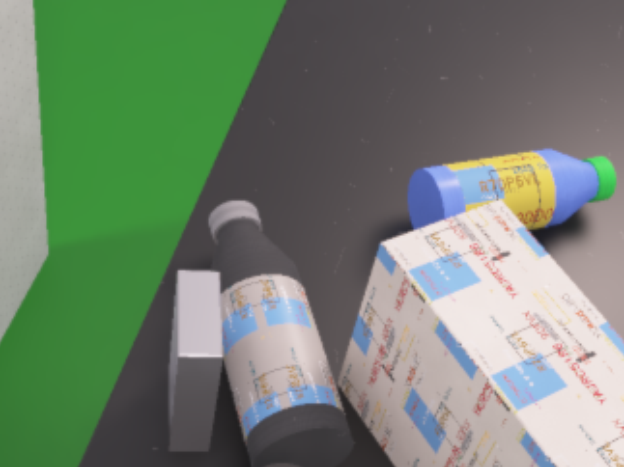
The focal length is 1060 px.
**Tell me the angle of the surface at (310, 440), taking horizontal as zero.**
90°

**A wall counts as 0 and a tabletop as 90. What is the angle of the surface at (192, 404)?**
0°

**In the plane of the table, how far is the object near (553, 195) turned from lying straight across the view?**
20°

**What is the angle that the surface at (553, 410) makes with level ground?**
0°

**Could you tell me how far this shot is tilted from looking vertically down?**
43°

